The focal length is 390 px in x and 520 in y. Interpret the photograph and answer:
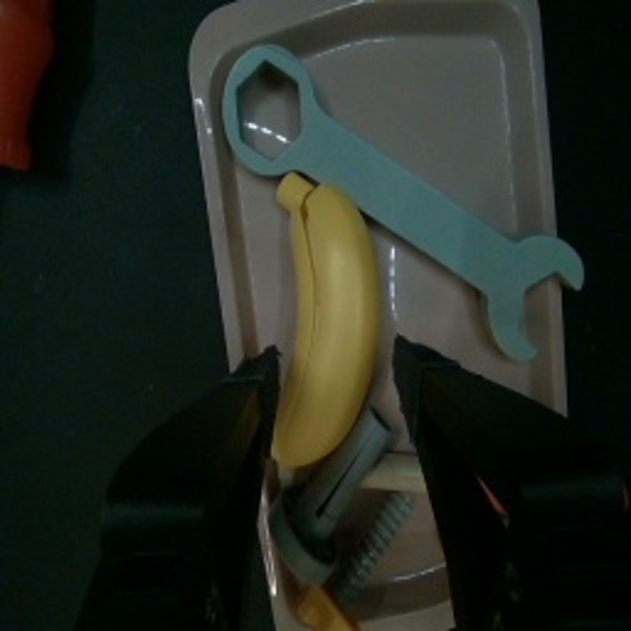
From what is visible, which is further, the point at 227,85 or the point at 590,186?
the point at 590,186

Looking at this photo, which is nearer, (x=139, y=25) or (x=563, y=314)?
(x=139, y=25)

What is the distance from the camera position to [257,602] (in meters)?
0.179

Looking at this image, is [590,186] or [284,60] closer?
[284,60]

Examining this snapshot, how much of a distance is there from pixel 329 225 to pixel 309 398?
0.049 metres

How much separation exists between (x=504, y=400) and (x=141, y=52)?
16.4 cm

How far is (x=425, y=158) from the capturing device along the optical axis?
0.169 m

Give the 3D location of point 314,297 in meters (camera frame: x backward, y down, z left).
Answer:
(-0.147, -0.006, 0.000)

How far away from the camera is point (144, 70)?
15.7cm

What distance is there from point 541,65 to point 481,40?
0.026 meters

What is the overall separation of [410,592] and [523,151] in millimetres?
161

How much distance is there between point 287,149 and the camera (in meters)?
0.151

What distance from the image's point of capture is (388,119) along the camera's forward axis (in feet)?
0.546

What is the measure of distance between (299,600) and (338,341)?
0.300 ft

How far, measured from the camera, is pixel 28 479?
166 mm

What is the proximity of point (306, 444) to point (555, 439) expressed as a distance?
0.090 meters

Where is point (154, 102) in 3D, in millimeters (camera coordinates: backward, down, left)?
(-159, -67, 66)

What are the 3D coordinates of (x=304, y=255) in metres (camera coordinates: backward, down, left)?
(-0.149, -0.018, 0.004)

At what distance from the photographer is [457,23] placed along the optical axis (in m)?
0.163

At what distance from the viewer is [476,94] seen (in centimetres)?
16.9

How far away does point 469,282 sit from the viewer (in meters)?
0.165
